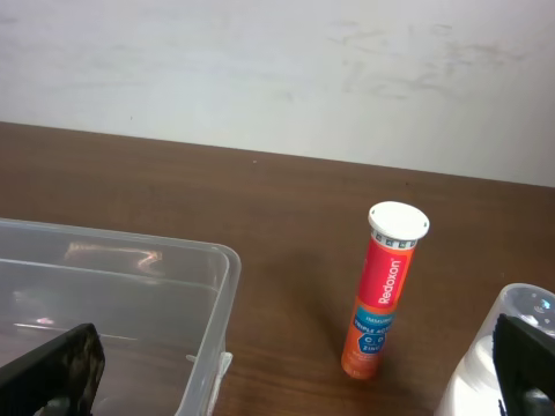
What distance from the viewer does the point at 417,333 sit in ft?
1.043

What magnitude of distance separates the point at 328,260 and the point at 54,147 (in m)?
0.481

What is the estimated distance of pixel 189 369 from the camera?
0.276 m

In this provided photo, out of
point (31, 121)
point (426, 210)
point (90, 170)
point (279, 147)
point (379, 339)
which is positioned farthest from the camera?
point (31, 121)

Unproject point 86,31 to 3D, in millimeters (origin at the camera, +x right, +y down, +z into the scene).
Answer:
(-297, -274, 581)

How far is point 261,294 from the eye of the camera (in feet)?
1.137

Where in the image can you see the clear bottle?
(478, 371)

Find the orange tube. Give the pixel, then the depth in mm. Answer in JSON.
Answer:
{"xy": [384, 290], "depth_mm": 228}

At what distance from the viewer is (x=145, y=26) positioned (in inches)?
22.18

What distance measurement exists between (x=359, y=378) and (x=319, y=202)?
25.6 cm

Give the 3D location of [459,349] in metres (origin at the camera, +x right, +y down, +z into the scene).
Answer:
(0.150, 0.116, 0.305)

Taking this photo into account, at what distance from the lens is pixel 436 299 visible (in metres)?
0.354

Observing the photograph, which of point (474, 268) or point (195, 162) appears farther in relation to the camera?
point (195, 162)

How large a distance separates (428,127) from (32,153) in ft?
1.994

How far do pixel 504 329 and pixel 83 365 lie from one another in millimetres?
94

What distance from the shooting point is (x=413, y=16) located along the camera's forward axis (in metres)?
0.498

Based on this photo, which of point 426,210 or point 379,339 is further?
point 426,210

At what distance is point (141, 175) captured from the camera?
53.4 cm

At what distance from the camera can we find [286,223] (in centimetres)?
45.0
